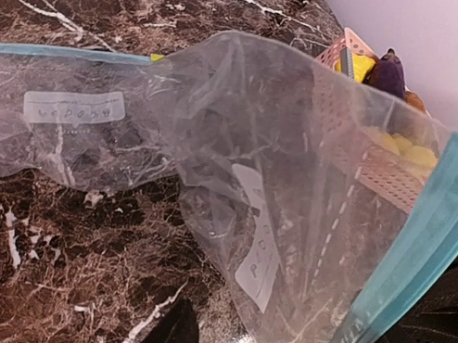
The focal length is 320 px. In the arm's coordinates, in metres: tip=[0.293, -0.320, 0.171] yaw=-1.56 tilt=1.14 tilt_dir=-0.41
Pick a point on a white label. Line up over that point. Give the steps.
White label: pixel (55, 107)
Going straight down, the gripper lands at: (130, 311)
Error right in the picture ~ -0.095 m
Error up in the picture ~ 0.138 m
Picture right, in the arm's axes = (cos(yaw), sin(yaw)) = (cos(-1.56), sin(-1.56)) = (0.011, -1.000)
Picture up, in the arm's axes = (-sin(yaw), cos(yaw)) = (1.000, 0.011)
Move = error right * picture right + error up * picture up = -0.095 * (0.011, -1.000) + 0.138 * (1.000, 0.011) = (0.137, 0.097) m
New position = tip + move = (0.293, -0.320) + (0.137, 0.097) = (0.430, -0.223) m
Distance to move = sqrt(0.137**2 + 0.097**2) = 0.168 m
Lined up to begin with (within 0.02 m)? 0.168 >= 0.02, so no
